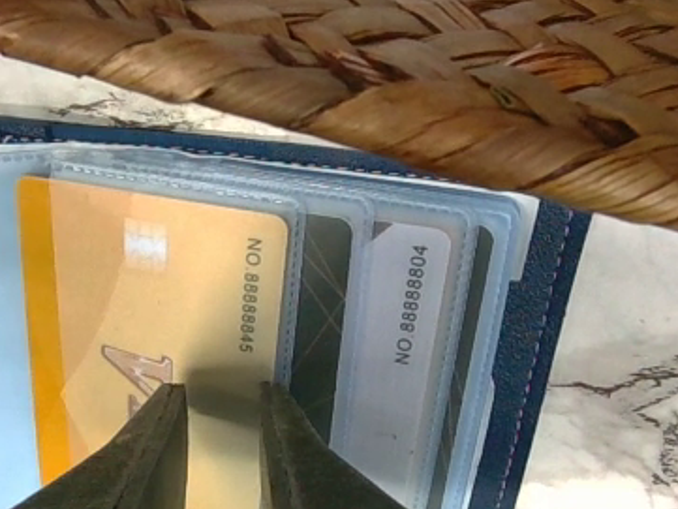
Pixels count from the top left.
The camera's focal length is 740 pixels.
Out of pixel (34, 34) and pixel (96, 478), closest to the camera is pixel (34, 34).
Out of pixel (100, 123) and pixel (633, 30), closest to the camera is pixel (633, 30).
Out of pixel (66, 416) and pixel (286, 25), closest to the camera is pixel (286, 25).
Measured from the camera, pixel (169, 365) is 6 inches away.
